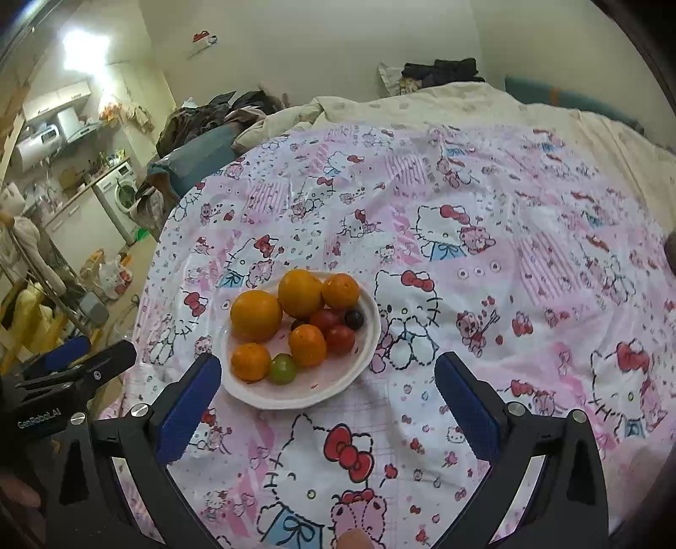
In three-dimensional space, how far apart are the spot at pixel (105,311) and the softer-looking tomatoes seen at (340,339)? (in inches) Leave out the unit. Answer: 75.9
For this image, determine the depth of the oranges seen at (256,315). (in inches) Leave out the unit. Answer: 11.4
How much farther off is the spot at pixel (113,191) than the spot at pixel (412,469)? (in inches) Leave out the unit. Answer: 66.2
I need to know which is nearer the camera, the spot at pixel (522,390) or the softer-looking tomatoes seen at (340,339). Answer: spot at pixel (522,390)
